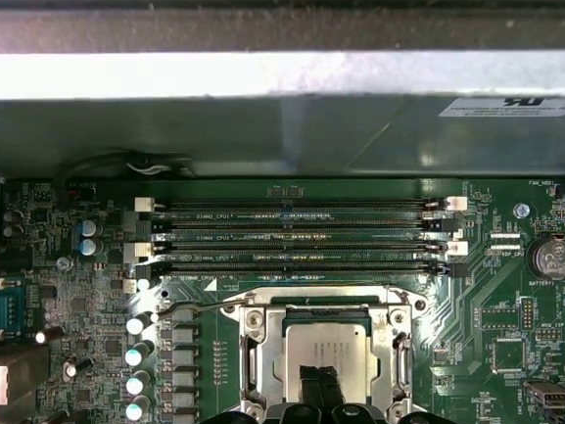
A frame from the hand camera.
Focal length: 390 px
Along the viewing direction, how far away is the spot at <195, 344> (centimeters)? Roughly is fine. about 19 centimeters
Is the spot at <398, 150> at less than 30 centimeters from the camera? yes
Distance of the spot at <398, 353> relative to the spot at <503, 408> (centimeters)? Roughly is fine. about 6 centimeters
